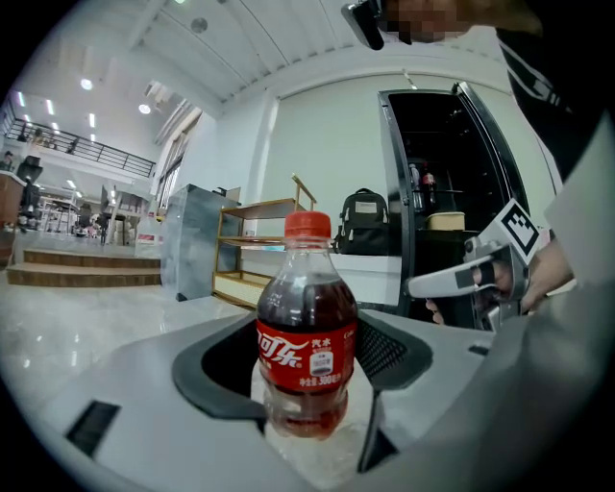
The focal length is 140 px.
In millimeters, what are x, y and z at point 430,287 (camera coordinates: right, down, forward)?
(137, 50, 129)

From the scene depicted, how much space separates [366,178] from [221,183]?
5.169ft

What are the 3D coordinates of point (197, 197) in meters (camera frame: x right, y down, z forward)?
(-0.779, -0.327, 0.867)

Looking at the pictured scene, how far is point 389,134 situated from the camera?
14.96 inches

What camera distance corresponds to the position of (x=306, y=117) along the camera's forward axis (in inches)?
53.93

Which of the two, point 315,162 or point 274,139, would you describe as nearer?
point 315,162

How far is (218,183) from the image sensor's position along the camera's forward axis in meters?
1.54

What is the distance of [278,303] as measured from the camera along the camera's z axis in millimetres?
66

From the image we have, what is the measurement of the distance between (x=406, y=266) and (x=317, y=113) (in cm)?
182.0

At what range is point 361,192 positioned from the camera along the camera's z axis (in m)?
1.02

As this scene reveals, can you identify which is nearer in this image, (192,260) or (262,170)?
(192,260)

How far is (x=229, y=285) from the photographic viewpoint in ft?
2.96

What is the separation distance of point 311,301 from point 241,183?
5.223 ft

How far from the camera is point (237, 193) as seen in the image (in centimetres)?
134.2

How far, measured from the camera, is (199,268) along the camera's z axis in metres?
0.91

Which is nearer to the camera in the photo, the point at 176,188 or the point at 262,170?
the point at 262,170

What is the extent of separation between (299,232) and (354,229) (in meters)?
0.84

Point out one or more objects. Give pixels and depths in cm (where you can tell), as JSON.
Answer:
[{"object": "bottle", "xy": [305, 332], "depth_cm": 5.8}, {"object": "open fridge", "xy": [445, 206]}, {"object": "black backpack", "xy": [363, 221], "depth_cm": 85.0}]
